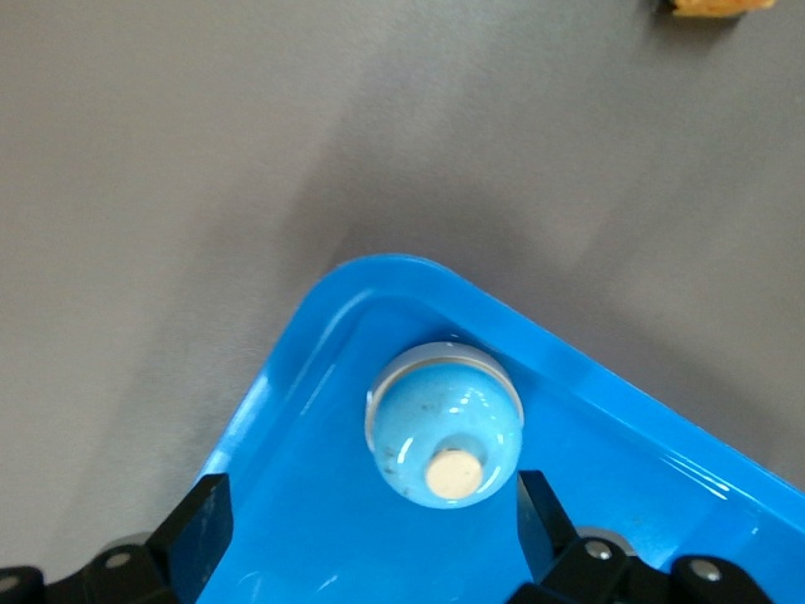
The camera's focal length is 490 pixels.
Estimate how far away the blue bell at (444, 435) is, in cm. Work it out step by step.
True size ≈ 6.3 cm
Endpoints: (444, 342), (444, 508)
Size in pixels = 508 - 342 = 166 px
Depth = focal length × true size / size in pixels = 490 × 6.3 / 166 = 18.6 cm
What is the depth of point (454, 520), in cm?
22.8
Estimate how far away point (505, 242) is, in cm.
19.1
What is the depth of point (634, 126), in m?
0.178
